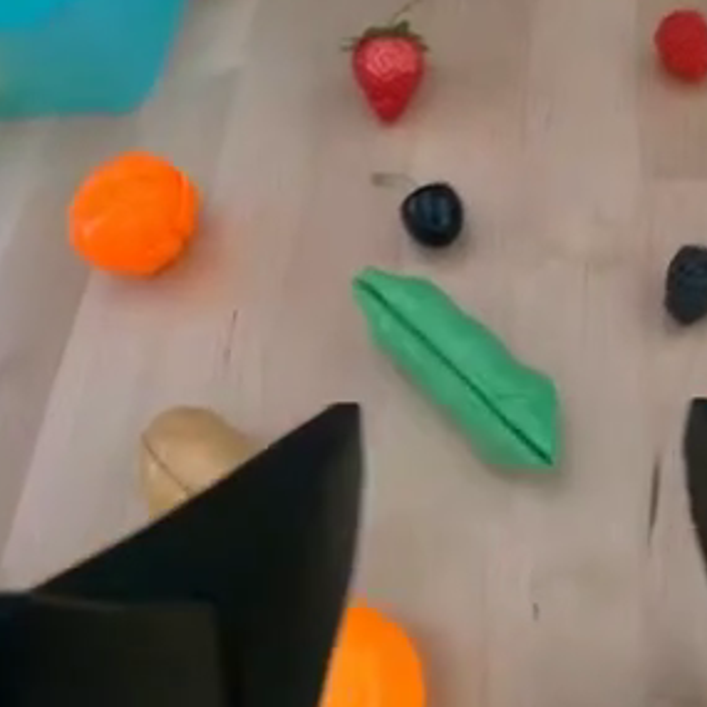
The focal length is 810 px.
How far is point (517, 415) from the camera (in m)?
0.252
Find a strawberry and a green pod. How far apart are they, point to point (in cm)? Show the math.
Strawberry: at (388, 65), depth ≈ 33.2 cm
Green pod: at (460, 370), depth ≈ 26.3 cm
Difference in the image plane ≈ 12.4 cm
Depth difference = 33.2 − 26.3 = 6.9 cm
Total distance = √(difference in the image plane² + depth difference²) = √(12.4² + 6.9²) = 14.2 cm
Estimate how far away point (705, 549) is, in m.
0.088
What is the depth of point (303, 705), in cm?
8.2
